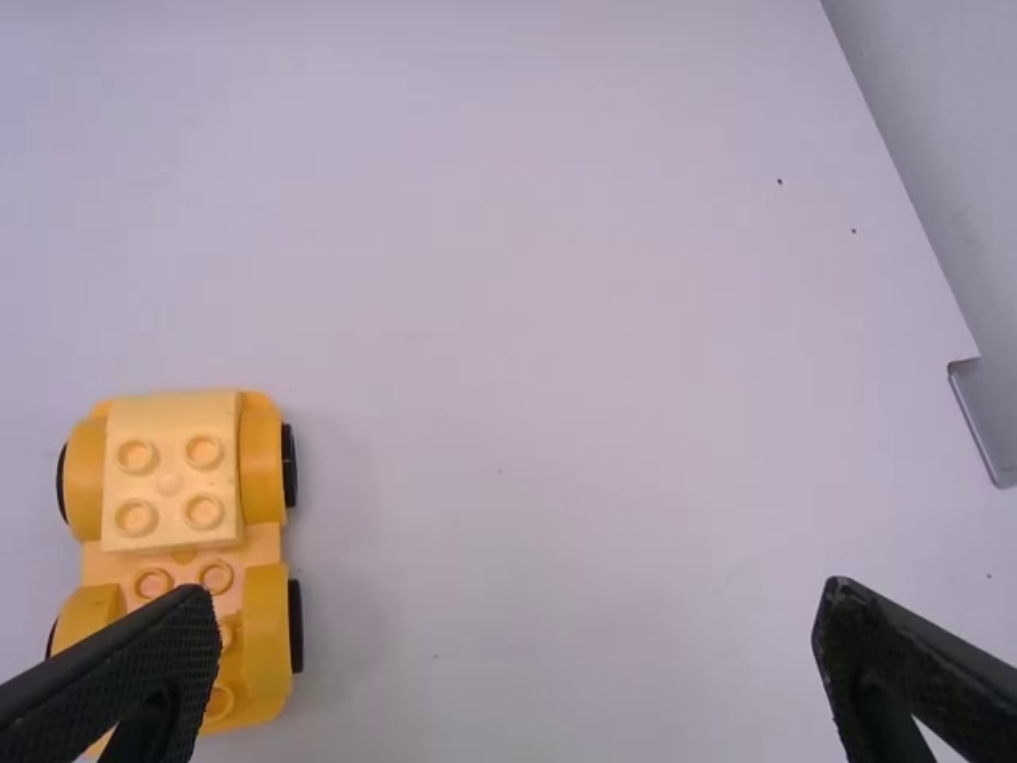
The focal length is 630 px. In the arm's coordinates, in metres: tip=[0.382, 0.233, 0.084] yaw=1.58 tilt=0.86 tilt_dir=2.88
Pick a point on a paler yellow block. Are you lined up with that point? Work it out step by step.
Paler yellow block: pixel (175, 480)
Going straight down, the gripper lands at: (407, 624)
Gap right in the image ~ -0.069 m
Gap up in the image ~ 0.036 m
Image right, in the arm's axes = (cos(yaw), sin(yaw)) = (cos(1.58), sin(1.58)) = (-0.009, 1.000)
Image up, in the arm's axes = (-sin(yaw), cos(yaw)) = (-1.000, -0.009)
Move = gap right * image right + gap up * image up = -0.069 * (-0.009, 1.000) + 0.036 * (-1.000, -0.009) = (-0.035, -0.069) m
Goal = tip + move = (0.382, 0.233) + (-0.035, -0.069) = (0.347, 0.164) m
Distance to move = sqrt((-0.035)**2 + (-0.069)**2) = 0.077 m
Lined up (within 0.02 m)? 0.077 >= 0.02, so no
